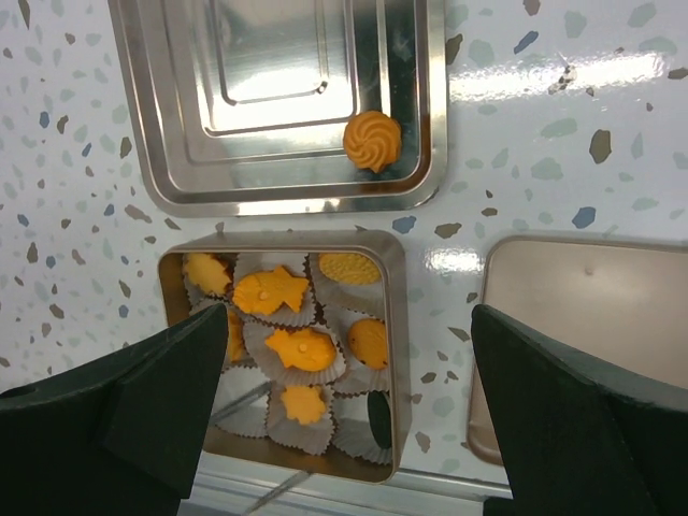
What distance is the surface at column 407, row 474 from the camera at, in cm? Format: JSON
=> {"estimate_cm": 37.5}
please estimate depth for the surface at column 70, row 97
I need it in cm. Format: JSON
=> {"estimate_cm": 37.9}
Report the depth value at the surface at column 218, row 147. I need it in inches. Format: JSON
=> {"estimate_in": 13.6}
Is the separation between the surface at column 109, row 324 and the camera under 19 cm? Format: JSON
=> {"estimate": false}
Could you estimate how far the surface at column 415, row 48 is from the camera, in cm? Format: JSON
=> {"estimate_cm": 28.1}
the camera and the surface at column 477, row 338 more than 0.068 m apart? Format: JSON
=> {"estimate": true}
